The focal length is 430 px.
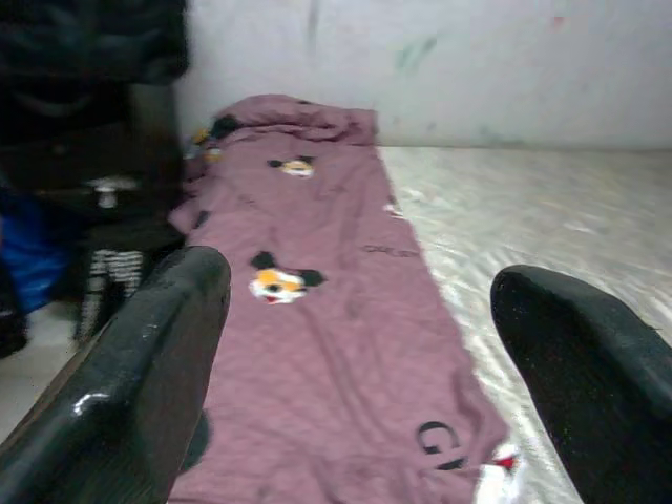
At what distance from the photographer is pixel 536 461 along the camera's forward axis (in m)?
0.47

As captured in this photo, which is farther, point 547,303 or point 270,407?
point 270,407

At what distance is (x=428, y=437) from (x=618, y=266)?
0.61 meters

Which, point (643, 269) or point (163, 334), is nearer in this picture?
point (163, 334)

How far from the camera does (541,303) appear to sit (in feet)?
0.27

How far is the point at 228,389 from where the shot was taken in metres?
0.51

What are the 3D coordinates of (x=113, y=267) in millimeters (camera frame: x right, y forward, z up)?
(-500, 944, -36)

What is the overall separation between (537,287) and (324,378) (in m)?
0.47

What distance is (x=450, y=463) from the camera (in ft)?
1.43

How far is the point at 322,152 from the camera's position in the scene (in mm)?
1159

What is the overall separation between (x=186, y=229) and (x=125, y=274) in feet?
0.58

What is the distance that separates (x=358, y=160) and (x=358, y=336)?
649 millimetres

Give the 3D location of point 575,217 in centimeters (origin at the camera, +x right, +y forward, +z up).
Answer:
(56.3, 100.7, 7.8)

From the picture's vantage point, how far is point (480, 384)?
54.5 centimetres

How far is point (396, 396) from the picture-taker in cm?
51.1

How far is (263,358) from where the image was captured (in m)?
0.55

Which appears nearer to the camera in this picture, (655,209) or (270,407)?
(270,407)

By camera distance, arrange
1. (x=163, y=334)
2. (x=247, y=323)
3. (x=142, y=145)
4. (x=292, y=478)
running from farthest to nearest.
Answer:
1. (x=142, y=145)
2. (x=247, y=323)
3. (x=292, y=478)
4. (x=163, y=334)

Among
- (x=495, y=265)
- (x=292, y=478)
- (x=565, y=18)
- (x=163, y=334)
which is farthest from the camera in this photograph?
(x=565, y=18)

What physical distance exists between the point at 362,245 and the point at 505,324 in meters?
0.70

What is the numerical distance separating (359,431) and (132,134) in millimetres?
786

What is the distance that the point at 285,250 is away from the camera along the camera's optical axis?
77.5 cm

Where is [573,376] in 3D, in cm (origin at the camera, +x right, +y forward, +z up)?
(4.0, 7.2, -2.1)
